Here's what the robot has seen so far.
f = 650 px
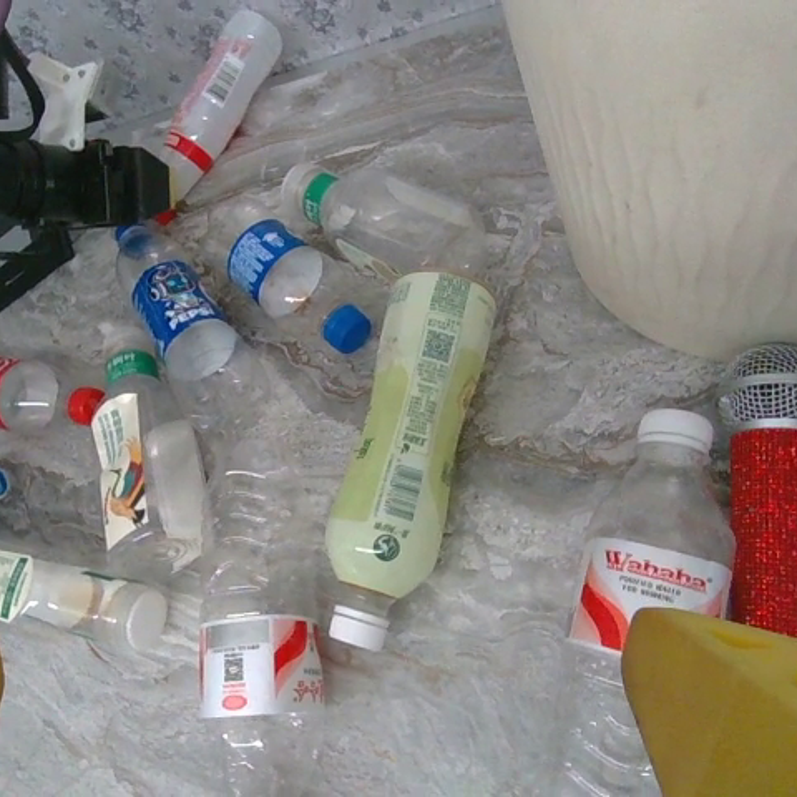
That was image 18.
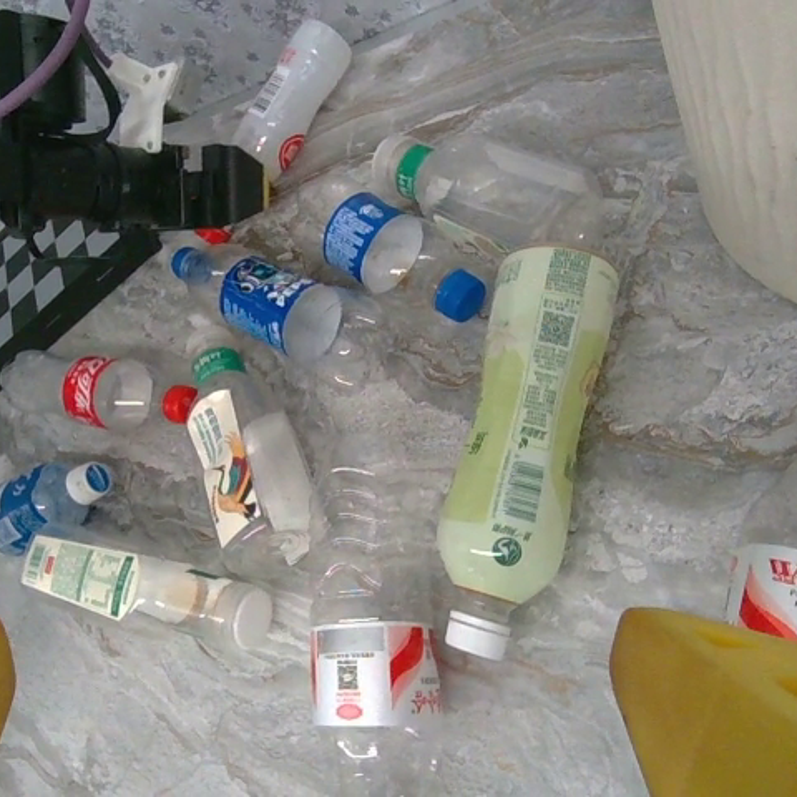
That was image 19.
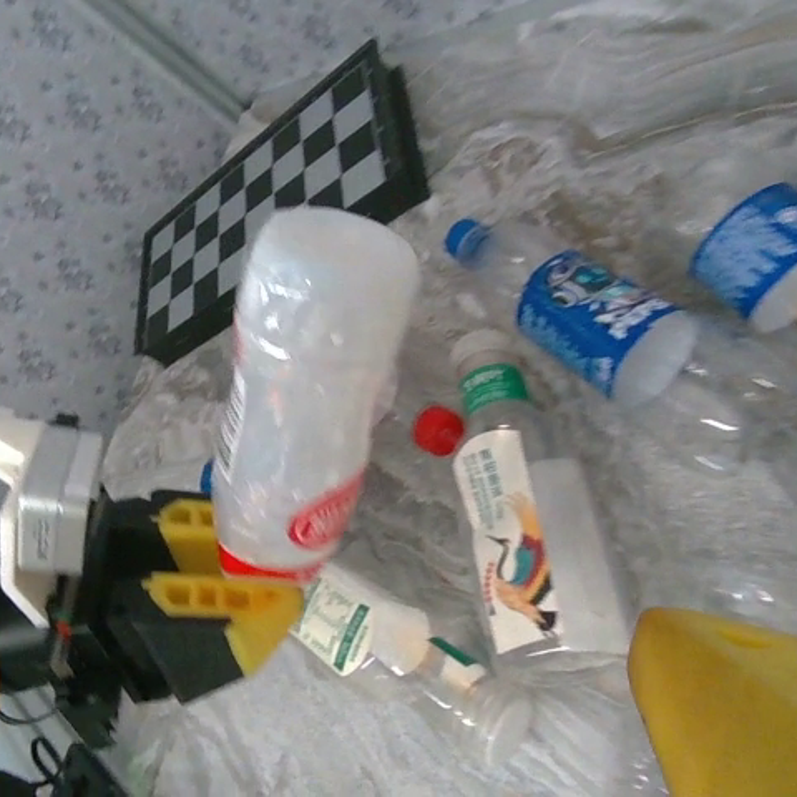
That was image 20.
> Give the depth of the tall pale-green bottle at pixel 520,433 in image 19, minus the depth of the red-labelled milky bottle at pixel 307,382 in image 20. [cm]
12.6 cm.
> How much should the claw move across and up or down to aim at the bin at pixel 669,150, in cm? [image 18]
Right: 12.7 cm, up: 5.5 cm.
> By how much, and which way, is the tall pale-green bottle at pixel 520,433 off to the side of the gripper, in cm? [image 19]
Right: 10.7 cm.
